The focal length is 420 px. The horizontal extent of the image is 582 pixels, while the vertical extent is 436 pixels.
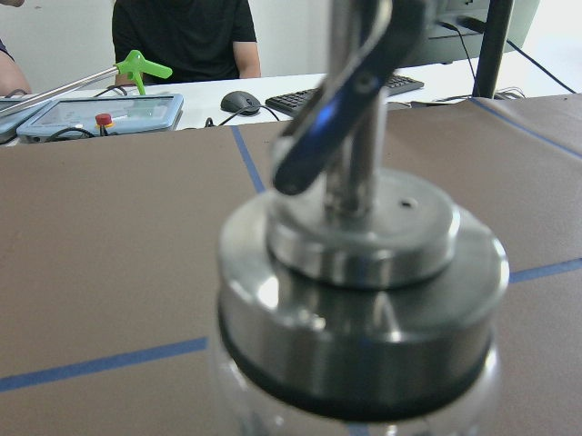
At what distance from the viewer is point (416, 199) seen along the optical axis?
18.9cm

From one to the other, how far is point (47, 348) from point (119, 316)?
0.148 ft

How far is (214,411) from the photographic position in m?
0.23

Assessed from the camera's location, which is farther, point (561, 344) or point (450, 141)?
point (450, 141)

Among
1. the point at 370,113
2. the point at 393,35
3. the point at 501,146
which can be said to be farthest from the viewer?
the point at 501,146

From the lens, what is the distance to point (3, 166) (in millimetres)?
493

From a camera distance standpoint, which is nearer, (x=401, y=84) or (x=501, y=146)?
(x=501, y=146)

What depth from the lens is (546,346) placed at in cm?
26.6

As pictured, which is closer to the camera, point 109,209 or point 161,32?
point 109,209

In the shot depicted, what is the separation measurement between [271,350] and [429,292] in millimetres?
64

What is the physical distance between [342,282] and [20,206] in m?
0.39

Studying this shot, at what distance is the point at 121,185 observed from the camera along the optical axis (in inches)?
17.78

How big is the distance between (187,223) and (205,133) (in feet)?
0.77

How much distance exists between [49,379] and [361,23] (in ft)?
0.82

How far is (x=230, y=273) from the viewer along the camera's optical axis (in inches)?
6.73

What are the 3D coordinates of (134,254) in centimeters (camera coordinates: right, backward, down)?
(-13.0, -34.7, 3.2)

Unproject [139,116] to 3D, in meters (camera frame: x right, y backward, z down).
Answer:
(-0.316, -0.873, -0.208)

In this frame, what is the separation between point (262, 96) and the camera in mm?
1075

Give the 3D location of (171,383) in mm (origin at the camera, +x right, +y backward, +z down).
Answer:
(-69, -241, 96)

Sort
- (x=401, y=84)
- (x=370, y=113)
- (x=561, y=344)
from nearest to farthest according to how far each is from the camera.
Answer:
(x=370, y=113)
(x=561, y=344)
(x=401, y=84)

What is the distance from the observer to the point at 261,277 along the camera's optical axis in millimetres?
167

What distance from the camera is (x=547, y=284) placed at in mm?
316

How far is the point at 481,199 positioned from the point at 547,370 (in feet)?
0.70
